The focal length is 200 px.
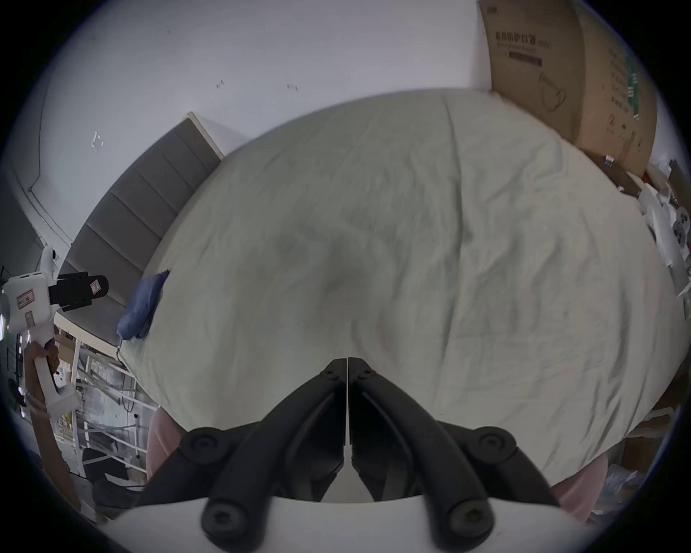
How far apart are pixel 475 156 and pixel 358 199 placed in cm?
23.8

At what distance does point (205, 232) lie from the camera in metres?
0.445

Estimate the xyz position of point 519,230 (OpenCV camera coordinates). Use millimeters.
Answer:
(220, -58, 192)

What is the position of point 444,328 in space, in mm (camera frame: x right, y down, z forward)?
(94, 49, 177)

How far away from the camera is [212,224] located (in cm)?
44.8

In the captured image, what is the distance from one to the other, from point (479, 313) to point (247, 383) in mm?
269

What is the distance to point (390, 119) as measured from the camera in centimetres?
45.5

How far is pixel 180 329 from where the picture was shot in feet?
0.970

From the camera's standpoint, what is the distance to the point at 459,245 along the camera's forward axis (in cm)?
21.2

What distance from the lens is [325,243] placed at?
10.87 inches

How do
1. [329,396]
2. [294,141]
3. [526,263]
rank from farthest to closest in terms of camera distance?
[294,141] → [526,263] → [329,396]

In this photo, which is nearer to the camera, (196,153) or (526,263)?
(526,263)

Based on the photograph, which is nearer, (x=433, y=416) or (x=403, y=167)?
(x=433, y=416)

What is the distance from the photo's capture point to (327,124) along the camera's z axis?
566mm

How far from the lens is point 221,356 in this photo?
23.8 centimetres

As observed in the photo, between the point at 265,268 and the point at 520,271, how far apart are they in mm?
335

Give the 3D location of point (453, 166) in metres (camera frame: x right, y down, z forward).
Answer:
(0.181, -0.184, 0.280)

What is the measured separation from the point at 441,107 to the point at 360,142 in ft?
1.084

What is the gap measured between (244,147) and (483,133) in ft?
3.399

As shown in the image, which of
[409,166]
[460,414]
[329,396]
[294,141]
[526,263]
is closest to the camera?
[329,396]

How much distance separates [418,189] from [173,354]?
503 millimetres

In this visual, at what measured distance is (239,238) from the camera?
0.360 metres

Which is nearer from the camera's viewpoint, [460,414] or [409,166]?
[460,414]
